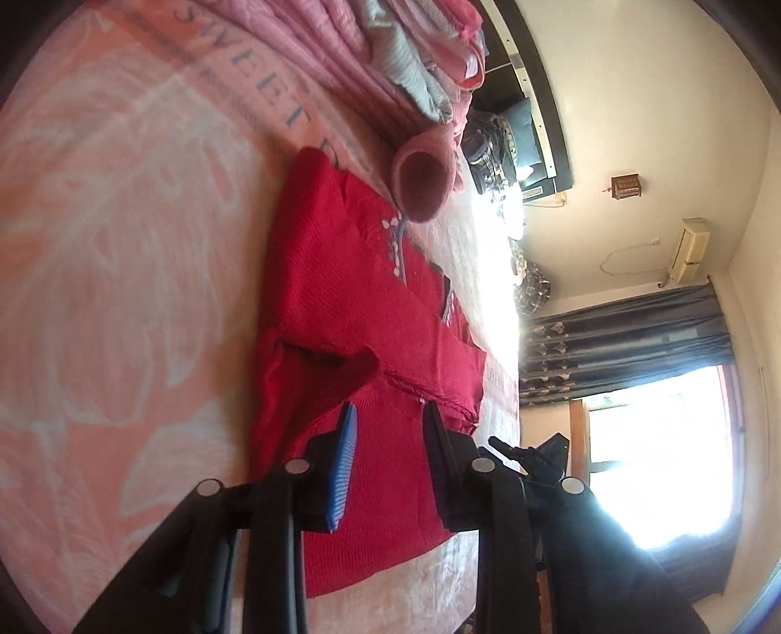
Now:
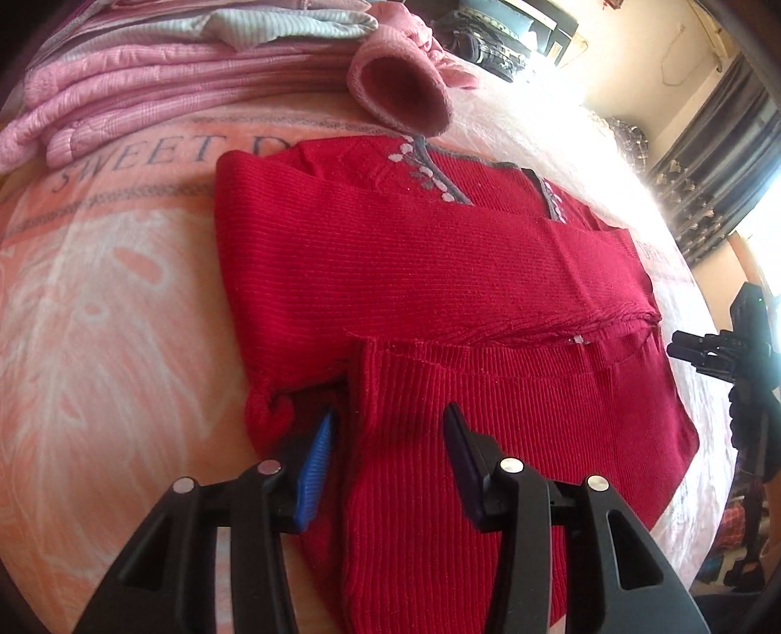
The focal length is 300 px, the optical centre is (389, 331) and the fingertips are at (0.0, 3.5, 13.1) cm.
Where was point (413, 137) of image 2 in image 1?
[402, 215]
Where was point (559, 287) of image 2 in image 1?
[426, 364]
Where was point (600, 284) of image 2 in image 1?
[449, 376]
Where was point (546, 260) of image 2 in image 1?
[427, 344]
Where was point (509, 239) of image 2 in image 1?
[415, 320]
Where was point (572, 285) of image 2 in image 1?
[434, 368]
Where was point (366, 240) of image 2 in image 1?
[351, 274]
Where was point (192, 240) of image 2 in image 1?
[260, 191]
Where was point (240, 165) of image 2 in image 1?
[323, 171]
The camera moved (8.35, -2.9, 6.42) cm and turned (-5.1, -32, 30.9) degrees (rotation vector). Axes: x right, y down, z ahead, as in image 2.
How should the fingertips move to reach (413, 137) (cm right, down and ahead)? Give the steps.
Same point in image 1: (402, 215)
Lens distortion: too large to triangulate
Depth by eye ≈ 22.9 cm
Right of the camera ≈ 2.2 cm
Down from the camera ≈ -17.6 cm
From the fingertips = (right, down, depth) - fingertips = (2.2, -17.6, 22.9) - (0.0, 3.5, 13.1) = (2.2, -21.1, 9.8) cm
Between the fingers? no
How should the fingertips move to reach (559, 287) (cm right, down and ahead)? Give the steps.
Same point in image 1: (426, 364)
Lens distortion: too large to triangulate
Depth by eye ≈ 19.5 cm
Right of the camera ≈ 12.6 cm
Down from the camera ≈ -3.3 cm
From the fingertips = (right, down, depth) - fingertips = (12.6, -3.3, 19.5) - (0.0, 3.5, 13.1) = (12.6, -6.8, 6.4) cm
Between the fingers? no
